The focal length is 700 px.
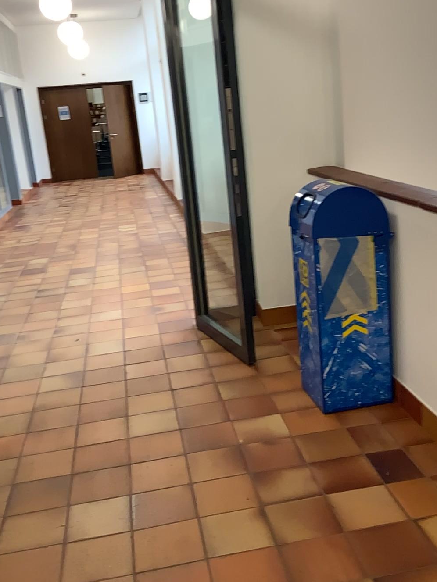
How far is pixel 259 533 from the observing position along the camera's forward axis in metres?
2.51

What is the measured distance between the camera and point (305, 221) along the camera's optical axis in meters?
3.26

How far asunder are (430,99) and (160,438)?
8.84 ft

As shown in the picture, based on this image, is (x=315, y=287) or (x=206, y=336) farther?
(x=206, y=336)

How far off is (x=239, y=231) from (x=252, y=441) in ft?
4.31

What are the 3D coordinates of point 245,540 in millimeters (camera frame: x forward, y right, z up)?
(2482, 98, -881)

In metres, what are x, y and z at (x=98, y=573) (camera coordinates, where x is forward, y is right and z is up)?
(2.38, -0.40, -0.95)

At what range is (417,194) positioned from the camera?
302cm

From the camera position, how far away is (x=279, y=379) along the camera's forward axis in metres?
3.85

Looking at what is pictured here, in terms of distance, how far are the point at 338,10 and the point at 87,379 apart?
2.69m

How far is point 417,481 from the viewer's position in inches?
107

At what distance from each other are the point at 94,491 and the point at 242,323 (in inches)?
74.9

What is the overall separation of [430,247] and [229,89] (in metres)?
1.45

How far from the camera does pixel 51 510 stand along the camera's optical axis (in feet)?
9.15

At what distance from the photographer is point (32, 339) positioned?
490 cm

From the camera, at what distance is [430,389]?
3153 millimetres

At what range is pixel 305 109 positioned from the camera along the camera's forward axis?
4.47m

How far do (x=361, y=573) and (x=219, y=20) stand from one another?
9.04 ft

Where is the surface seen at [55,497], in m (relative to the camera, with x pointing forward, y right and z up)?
(2.88, -0.66, -0.84)
